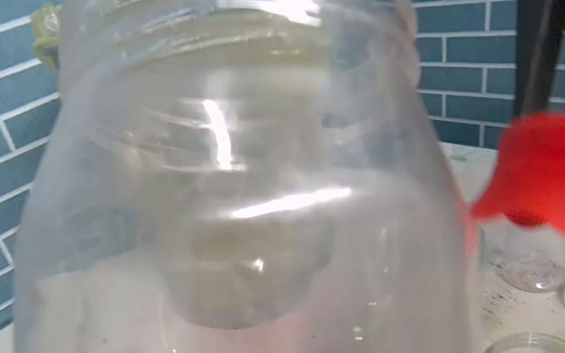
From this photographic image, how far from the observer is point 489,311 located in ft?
1.427

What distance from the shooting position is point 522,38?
0.591ft

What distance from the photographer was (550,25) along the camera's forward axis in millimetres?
173

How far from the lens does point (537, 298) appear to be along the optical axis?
0.442 m
